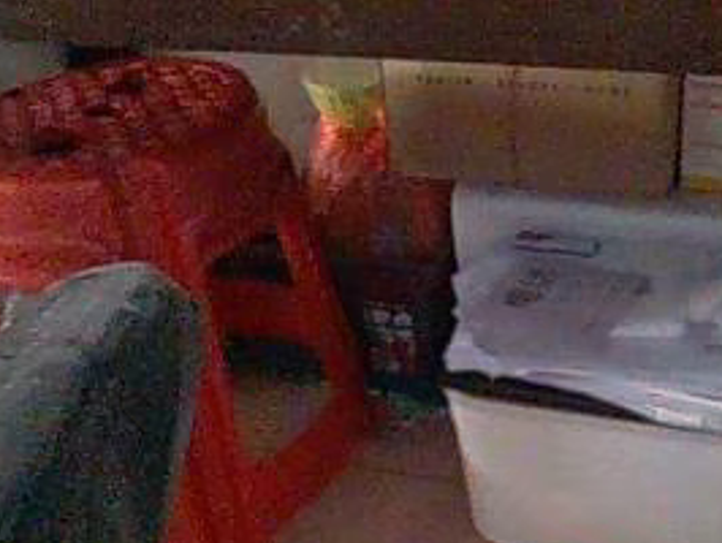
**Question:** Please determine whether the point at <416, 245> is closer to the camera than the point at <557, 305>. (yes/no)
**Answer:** no

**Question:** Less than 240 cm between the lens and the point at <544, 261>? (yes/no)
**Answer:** yes

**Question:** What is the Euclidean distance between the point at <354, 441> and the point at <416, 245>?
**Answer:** 22.5 cm

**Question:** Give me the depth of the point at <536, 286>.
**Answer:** 101.4 cm

